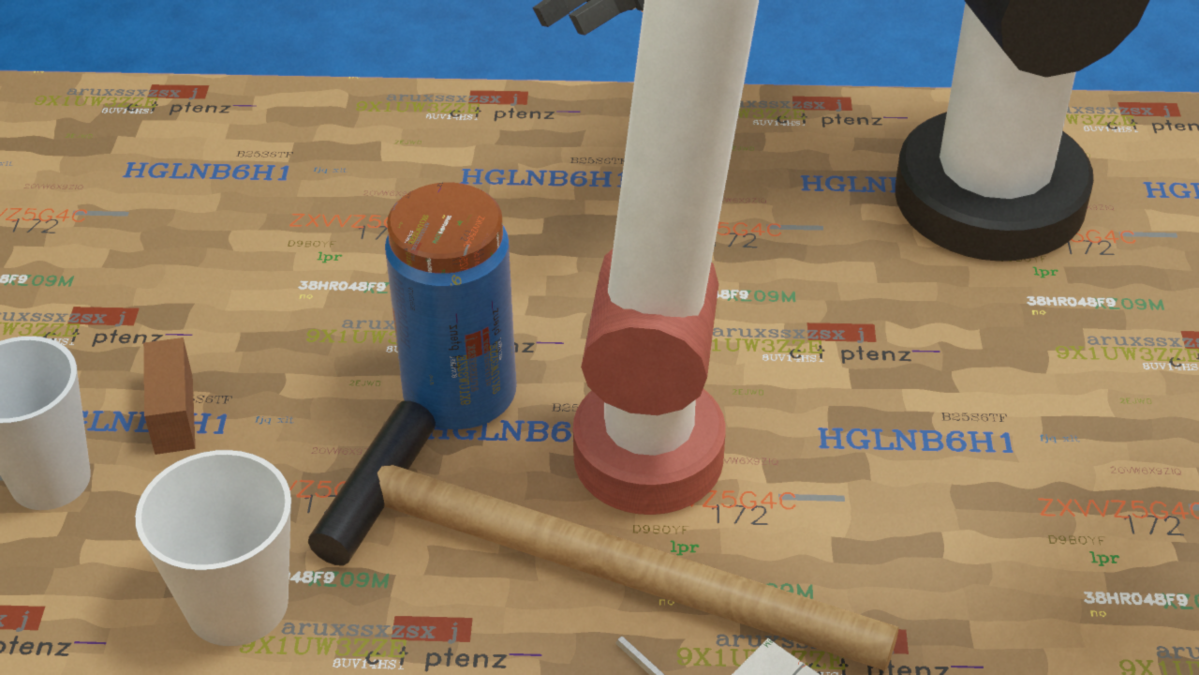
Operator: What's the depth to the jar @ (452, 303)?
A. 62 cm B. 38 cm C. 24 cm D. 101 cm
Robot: D
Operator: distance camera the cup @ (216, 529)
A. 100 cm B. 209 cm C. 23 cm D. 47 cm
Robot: A
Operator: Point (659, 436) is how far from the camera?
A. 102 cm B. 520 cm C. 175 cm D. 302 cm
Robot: A
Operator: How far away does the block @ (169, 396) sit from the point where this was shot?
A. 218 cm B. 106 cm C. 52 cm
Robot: B
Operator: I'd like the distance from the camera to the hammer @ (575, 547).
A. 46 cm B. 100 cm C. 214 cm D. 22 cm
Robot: B
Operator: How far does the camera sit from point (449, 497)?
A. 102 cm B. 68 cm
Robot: A
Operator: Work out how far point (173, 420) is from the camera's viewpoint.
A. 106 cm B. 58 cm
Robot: A
